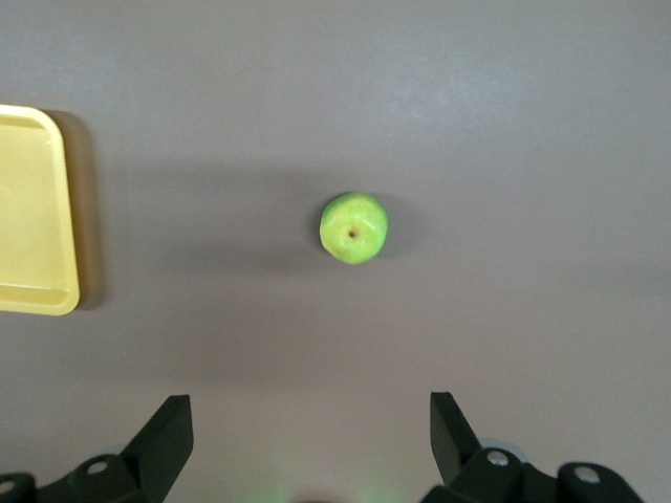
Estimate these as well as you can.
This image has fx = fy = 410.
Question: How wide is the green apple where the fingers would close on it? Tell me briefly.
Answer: The green apple: about 2.9 inches.

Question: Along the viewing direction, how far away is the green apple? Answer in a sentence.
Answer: It's roughly 17.3 inches from the lens.

